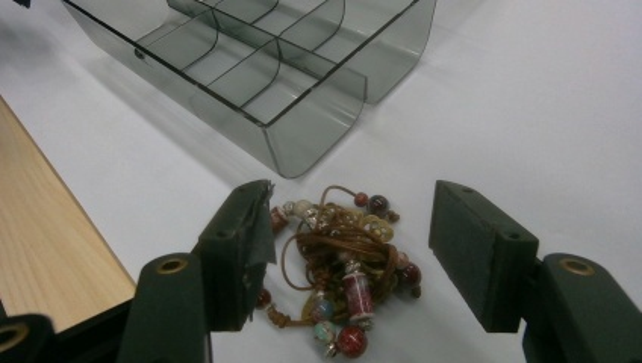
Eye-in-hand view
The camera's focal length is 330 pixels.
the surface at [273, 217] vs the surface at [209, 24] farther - The surface at [209, 24]
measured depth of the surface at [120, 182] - 17 centimetres
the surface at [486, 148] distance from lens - 16 centimetres
